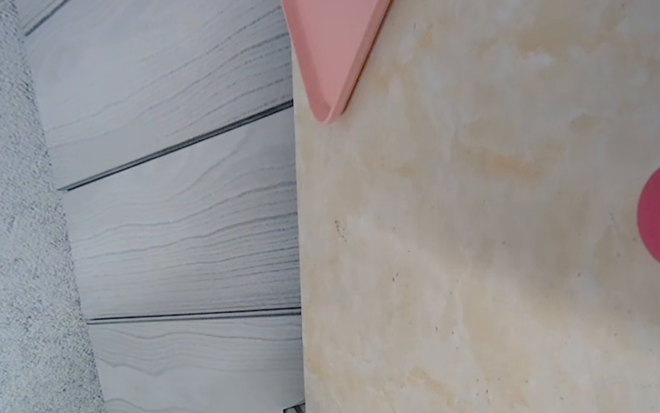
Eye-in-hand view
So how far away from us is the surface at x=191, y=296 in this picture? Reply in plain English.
Its depth is about 23.4 in.

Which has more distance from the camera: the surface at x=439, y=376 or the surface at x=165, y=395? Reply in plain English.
the surface at x=165, y=395

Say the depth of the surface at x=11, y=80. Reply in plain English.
The surface at x=11, y=80 sits about 21.8 in away.

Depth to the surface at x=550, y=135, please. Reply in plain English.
It's about 8.7 in away.

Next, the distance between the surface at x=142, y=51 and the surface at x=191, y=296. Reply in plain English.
I get 9.4 in.

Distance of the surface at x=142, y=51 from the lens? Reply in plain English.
It's 21.2 in away.

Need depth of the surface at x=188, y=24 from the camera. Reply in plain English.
Close to 21.1 in.

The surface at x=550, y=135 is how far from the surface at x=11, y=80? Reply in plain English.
Approximately 20.7 in.

